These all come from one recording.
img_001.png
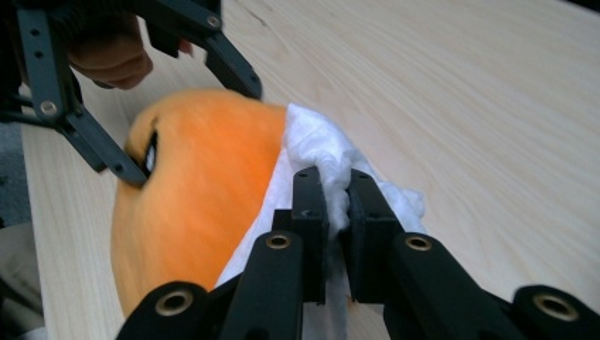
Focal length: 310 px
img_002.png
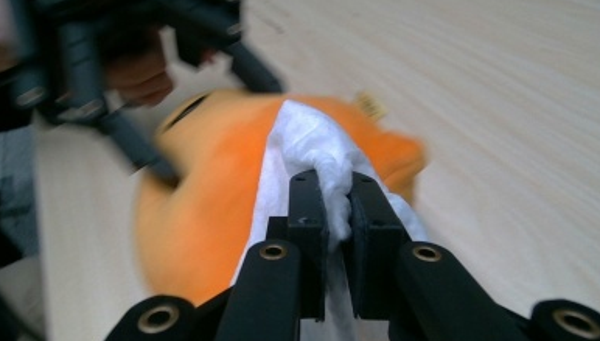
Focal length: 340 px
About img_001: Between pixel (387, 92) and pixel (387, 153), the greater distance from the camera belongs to pixel (387, 92).
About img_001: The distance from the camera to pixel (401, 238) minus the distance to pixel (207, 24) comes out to -0.084 m.
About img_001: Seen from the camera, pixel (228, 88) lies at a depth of 0.169 m.
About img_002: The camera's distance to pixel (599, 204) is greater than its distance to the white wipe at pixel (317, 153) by 0.098 m.
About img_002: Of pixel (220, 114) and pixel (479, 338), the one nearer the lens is pixel (479, 338).
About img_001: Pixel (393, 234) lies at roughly 0.072 m from the camera.
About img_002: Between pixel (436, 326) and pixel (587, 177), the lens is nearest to pixel (436, 326).
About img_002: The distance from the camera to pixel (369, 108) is 0.272 m.
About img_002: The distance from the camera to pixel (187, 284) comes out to 0.096 m.
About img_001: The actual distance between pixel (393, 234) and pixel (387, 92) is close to 0.238 m.
